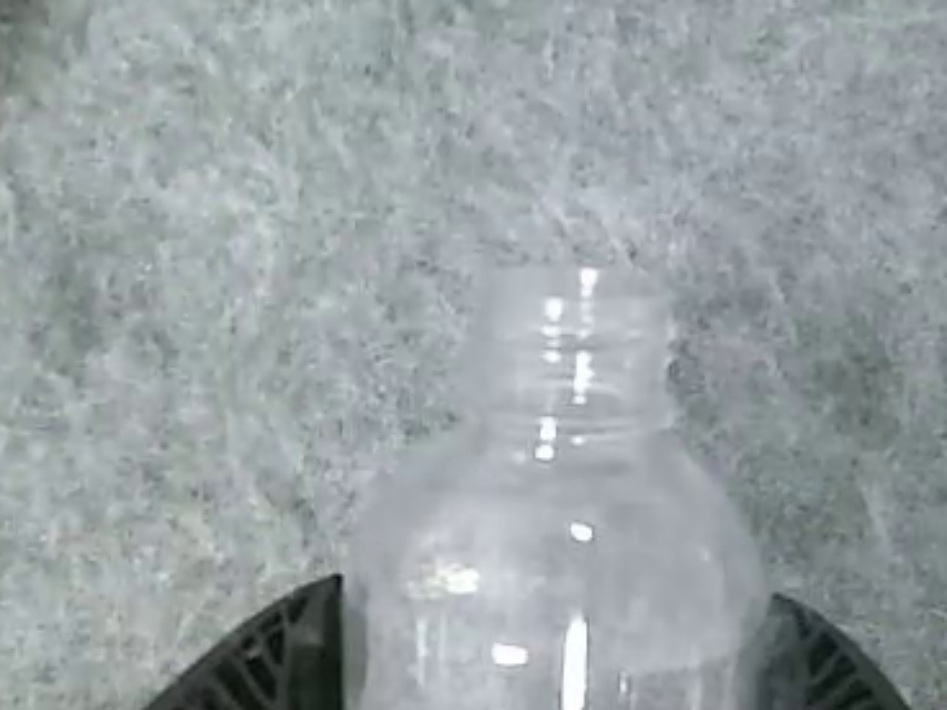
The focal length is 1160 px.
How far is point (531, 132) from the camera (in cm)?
18.3
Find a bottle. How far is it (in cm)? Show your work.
Pixel: (554, 580)
Opposite edges: (349, 657), (750, 668)
Span in pixels = √((750 - 349)² + (668 - 657)²) = 401 px
Actual span ≈ 4.5 cm
Distance from the camera = focal length · actual span / span in pixels = 1160 · 4.5 / 401 = 13.0 cm
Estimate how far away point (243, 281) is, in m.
0.18
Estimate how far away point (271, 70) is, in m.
0.18
